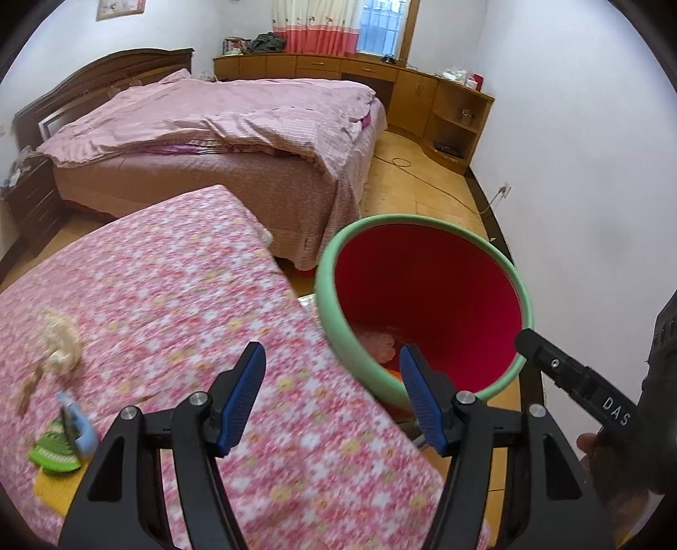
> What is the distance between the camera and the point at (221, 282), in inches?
9.4 inches
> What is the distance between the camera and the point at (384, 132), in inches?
97.4 inches
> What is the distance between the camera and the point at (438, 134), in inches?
83.9 inches
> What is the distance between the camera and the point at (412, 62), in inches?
84.6 inches
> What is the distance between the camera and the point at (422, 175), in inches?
72.3 inches
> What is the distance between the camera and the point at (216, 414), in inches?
2.7 inches
